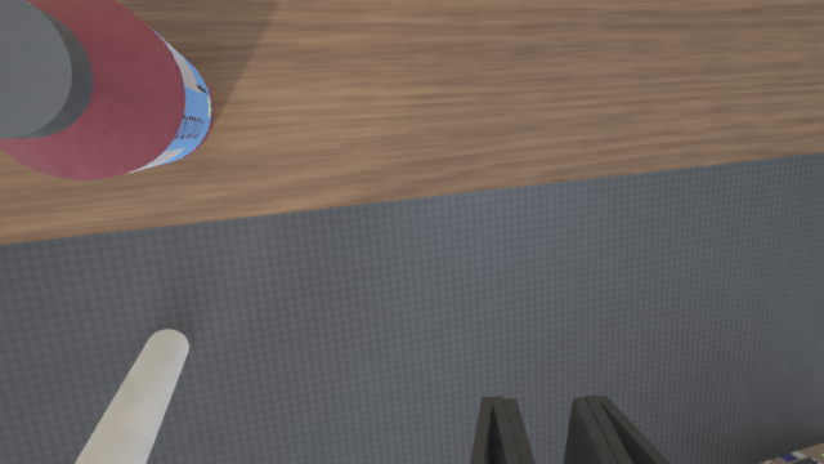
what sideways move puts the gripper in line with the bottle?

0.098 metres left.

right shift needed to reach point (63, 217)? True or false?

false

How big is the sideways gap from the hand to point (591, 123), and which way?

Estimate: 0.095 metres right.

